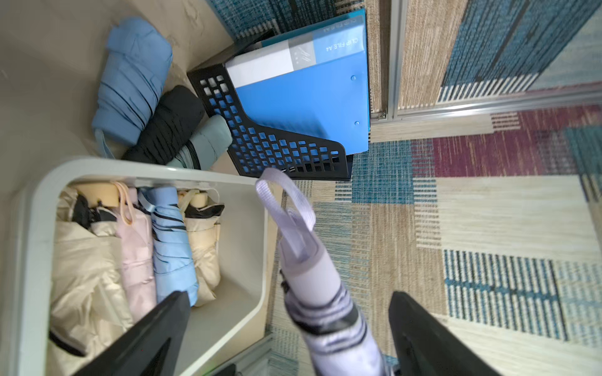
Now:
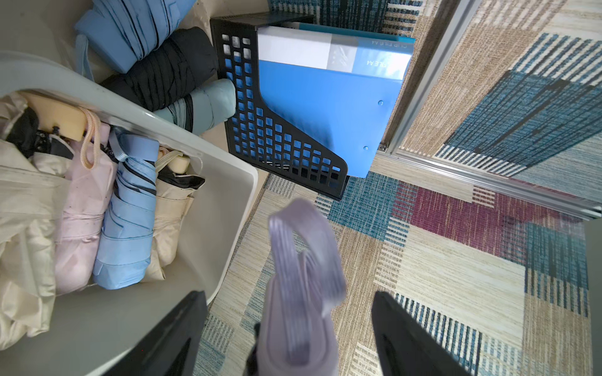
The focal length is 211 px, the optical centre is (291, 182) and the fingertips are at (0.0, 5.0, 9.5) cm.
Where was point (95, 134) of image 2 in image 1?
[127, 198]
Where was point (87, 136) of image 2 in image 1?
[121, 201]
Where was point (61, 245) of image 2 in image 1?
[129, 290]
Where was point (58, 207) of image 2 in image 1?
[117, 259]
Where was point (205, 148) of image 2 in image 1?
[215, 178]
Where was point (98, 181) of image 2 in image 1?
[140, 232]
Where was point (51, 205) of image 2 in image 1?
[112, 258]
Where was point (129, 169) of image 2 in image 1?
[159, 216]
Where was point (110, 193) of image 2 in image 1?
[151, 239]
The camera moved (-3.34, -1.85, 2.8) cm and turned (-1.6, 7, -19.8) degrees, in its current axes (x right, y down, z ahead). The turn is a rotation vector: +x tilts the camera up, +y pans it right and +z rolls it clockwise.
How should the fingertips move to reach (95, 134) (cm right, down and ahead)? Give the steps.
Same point in image 1: (127, 198)
Lens distortion: small
Without the rotation = (127, 198) rotated by (1.6, -7, 19.8) degrees = (87, 126)
Parallax in x = 87 - 95 = -8 px, too small to triangulate
Estimated depth ≈ 18.3 cm
Right of the camera ≈ -17.0 cm
Down from the camera ≈ -3.9 cm
From the fingertips = (right, down, depth) - fingertips = (-17.0, -3.9, 18.3) - (0.0, 5.0, 9.5) = (-17.0, -8.9, 8.8) cm
Between the fingers? no
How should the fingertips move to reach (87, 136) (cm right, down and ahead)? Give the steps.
Same point in image 1: (121, 201)
Lens distortion: small
Without the rotation = (121, 201) rotated by (1.6, -7, 19.8) degrees = (79, 127)
Parallax in y = 127 - 136 = -9 px, too small to triangulate
Estimated depth ≈ 17.7 cm
Right of the camera ≈ -17.2 cm
Down from the camera ≈ -3.6 cm
From the fingertips = (right, down, depth) - fingertips = (-17.2, -3.6, 17.7) - (0.0, 5.0, 9.5) = (-17.2, -8.6, 8.2) cm
Between the fingers? no
